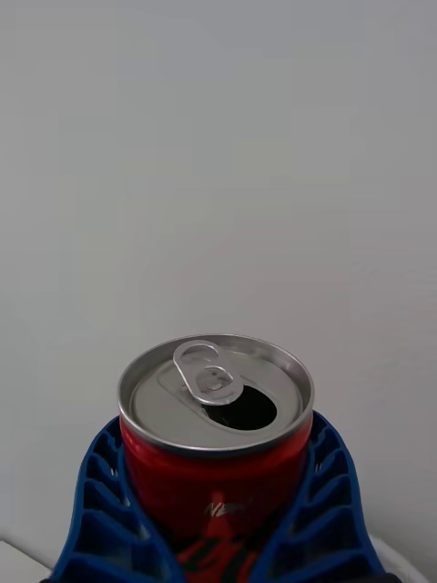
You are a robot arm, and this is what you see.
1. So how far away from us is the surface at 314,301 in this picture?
Depth: 7.8 inches.
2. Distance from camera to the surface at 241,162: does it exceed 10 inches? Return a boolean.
false
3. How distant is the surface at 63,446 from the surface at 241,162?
Straight line: 12.3 inches.
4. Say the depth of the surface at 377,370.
Its depth is about 7.7 inches.
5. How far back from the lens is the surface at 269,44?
It's about 7.0 inches away.
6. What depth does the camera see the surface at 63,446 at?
I'd say 13.6 inches.
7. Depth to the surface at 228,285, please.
The depth is 8.6 inches.
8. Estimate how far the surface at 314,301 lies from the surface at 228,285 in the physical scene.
Just about 2.0 inches.
